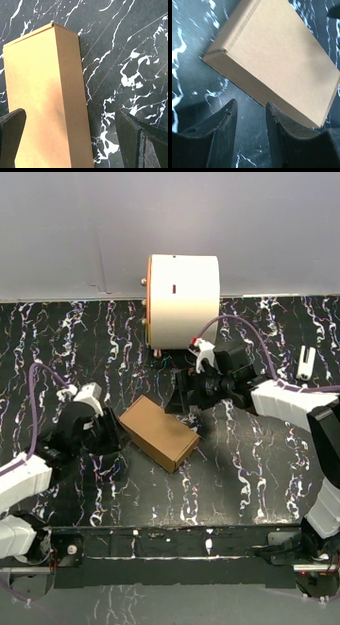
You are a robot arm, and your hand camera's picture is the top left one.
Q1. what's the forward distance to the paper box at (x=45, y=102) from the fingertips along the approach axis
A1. 2.8 centimetres

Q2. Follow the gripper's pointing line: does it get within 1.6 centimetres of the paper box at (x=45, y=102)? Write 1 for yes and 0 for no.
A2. 0

